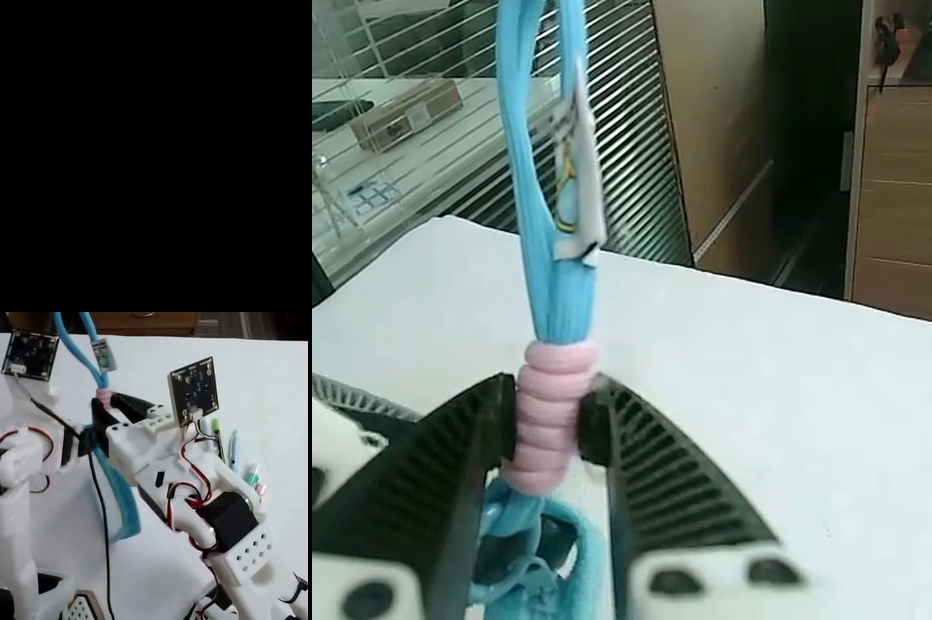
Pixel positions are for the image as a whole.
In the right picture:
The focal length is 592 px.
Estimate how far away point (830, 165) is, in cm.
181.5
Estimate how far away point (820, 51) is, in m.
1.617
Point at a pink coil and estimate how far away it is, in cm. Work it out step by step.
Position in the image: (555, 384)
Opposite edges: (515, 406), (577, 422)
Apparent size = √((577 − 515)² + (422 − 406)²) = 64 px
Actual size ≈ 1.3 cm
Depth = focal length × actual size / apparent size = 592 × 1.3 / 64 = 12.0 cm
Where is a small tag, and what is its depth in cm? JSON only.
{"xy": [577, 185], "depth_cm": 11.7}
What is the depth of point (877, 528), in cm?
34.4
